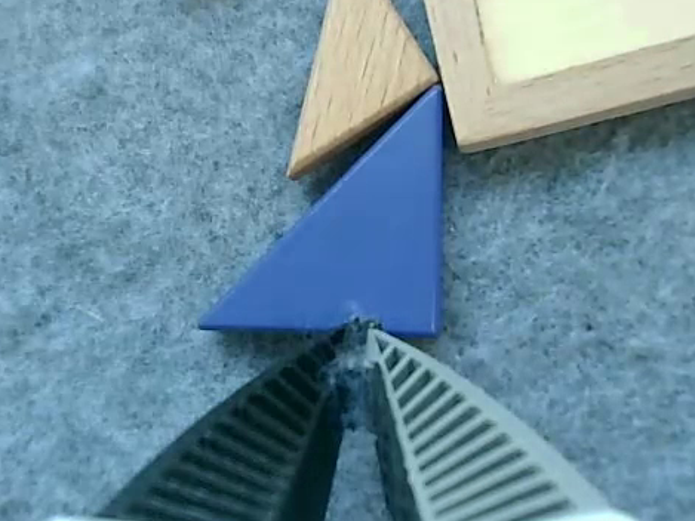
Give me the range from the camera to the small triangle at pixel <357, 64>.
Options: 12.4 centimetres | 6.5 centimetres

12.4 centimetres

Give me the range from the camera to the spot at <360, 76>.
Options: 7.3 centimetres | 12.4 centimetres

12.4 centimetres

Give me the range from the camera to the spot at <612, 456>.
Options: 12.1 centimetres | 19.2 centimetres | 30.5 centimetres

12.1 centimetres

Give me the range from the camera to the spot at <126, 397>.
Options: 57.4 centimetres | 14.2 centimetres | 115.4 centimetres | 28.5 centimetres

14.2 centimetres

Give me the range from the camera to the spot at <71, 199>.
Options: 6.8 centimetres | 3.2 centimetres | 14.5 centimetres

14.5 centimetres

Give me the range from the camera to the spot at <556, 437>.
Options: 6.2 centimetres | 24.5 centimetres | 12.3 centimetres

12.3 centimetres

